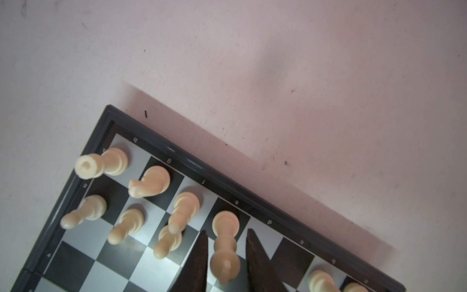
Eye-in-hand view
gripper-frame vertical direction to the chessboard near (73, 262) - Down.
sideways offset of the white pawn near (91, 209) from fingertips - Left 8.7cm.
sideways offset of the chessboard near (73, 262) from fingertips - Left 10.9cm.
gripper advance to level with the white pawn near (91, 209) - 1.8cm.
